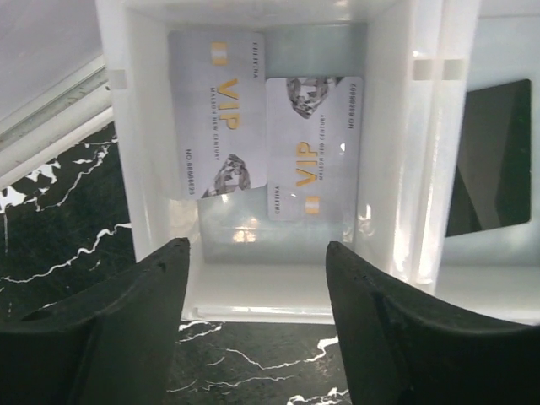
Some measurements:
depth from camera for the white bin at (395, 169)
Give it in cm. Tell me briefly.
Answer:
The white bin at (395, 169) has a depth from the camera of 14.8 cm.
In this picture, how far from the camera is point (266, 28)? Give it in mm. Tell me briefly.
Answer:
Point (266, 28) lies at roughly 196 mm from the camera.
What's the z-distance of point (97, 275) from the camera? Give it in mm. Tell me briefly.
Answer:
Along the camera's viewing axis, point (97, 275) is 259 mm out.
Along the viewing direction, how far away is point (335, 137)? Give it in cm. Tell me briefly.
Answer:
Point (335, 137) sits 21.3 cm from the camera.
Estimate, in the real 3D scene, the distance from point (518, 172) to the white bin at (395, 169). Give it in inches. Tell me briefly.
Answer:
The distance from point (518, 172) to the white bin at (395, 169) is 4.6 in.
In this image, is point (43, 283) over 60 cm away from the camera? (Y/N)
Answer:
N.
